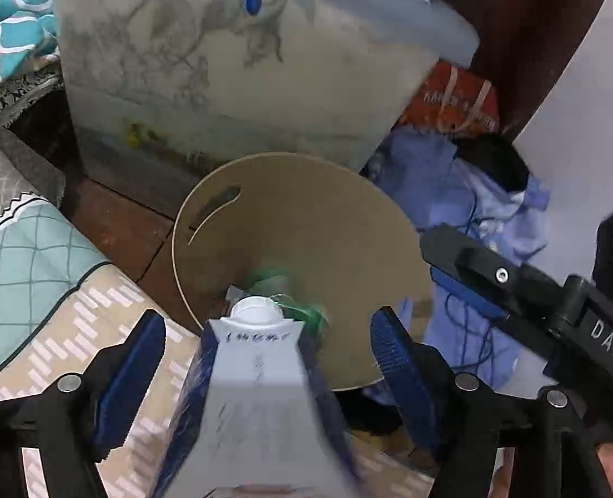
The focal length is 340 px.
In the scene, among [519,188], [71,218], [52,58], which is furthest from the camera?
[519,188]

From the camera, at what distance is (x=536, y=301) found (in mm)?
112

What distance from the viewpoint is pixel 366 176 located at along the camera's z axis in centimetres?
65.6

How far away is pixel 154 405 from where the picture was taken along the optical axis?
144 mm

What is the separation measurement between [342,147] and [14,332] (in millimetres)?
306

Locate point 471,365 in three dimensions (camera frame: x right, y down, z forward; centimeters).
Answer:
(27.2, 19.1, 48.9)

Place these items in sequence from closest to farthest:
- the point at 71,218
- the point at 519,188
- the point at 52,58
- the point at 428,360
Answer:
the point at 428,360 < the point at 52,58 < the point at 71,218 < the point at 519,188

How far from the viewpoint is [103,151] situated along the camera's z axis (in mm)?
384

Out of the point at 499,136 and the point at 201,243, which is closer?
the point at 201,243

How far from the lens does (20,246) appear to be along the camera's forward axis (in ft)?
0.52

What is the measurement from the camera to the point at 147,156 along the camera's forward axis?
36.6 cm

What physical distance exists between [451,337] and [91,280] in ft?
1.65

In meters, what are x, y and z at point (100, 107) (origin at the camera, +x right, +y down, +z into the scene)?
(-0.241, -0.167, 0.325)

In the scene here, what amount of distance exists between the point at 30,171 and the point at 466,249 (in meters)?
0.45

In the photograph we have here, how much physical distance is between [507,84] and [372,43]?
89.3 centimetres

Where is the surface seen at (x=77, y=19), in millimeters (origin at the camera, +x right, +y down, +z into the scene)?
(-234, -241, 235)

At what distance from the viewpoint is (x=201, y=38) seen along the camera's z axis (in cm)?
23.9

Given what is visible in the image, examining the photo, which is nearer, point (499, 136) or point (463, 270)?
point (463, 270)

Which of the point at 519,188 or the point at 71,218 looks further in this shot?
the point at 519,188

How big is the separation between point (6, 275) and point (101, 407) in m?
0.16

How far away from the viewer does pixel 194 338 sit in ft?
0.55

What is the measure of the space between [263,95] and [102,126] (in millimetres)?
228

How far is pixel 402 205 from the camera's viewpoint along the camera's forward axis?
1.933 feet
